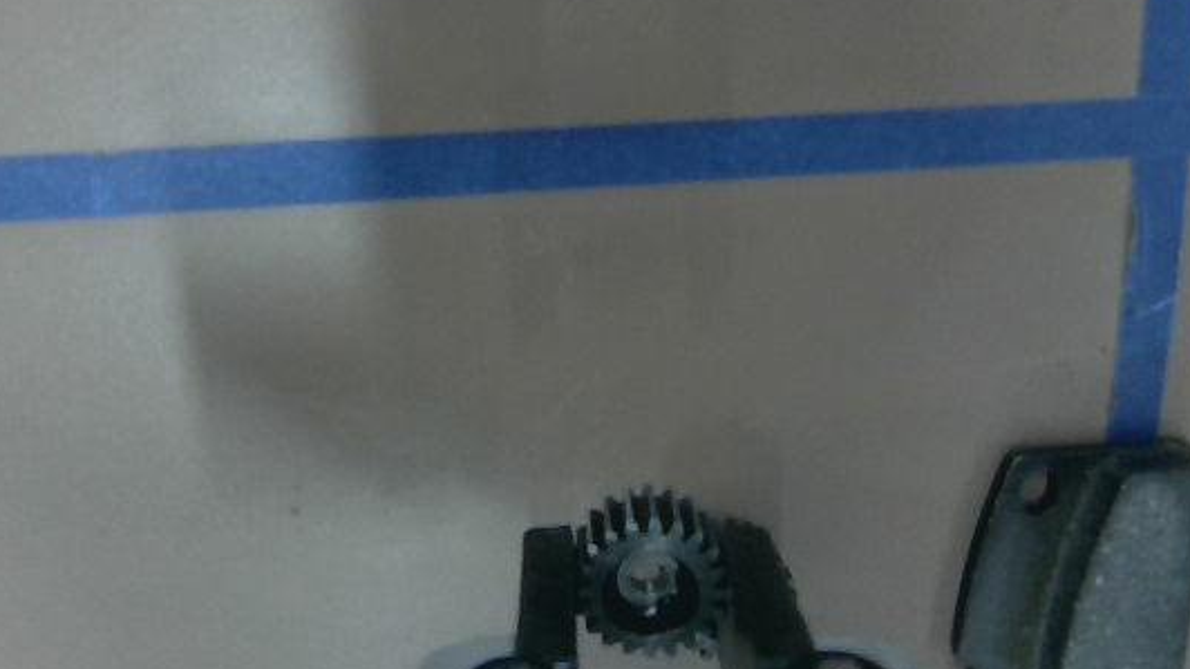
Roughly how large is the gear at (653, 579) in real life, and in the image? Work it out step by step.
True size ~ 2.2 cm
Endpoints: (653, 495), (653, 652)
Apparent size = 652 - 495 = 157 px
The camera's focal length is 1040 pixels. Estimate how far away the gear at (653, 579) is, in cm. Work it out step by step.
Distance from the camera = focal length * true size / apparent size = 1040 * 2.2 / 157 = 14.6 cm
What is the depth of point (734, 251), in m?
0.169
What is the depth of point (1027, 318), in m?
0.178
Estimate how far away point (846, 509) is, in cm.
18.2
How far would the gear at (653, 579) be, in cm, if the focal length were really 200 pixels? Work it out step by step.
Distance from the camera = focal length * true size / apparent size = 200 * 2.2 / 157 = 2.8 cm
